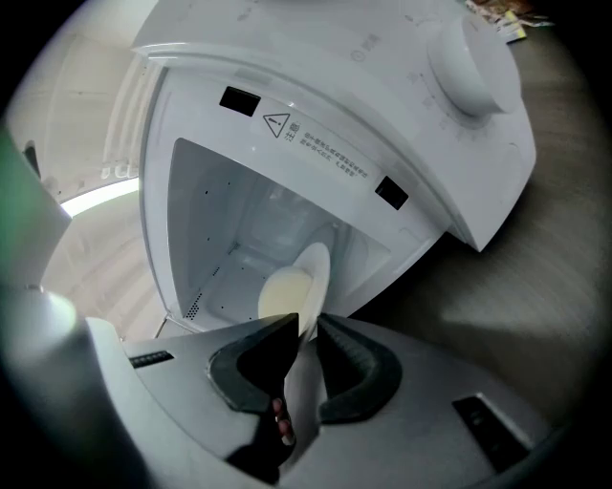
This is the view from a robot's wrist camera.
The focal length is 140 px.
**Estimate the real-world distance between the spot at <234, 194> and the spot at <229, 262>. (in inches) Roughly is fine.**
7 in.

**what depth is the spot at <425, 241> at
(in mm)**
100 mm.

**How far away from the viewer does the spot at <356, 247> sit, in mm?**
151 mm.

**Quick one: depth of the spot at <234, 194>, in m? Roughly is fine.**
0.26 m.

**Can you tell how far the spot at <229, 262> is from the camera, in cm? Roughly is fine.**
35 cm.

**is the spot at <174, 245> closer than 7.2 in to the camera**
Yes.

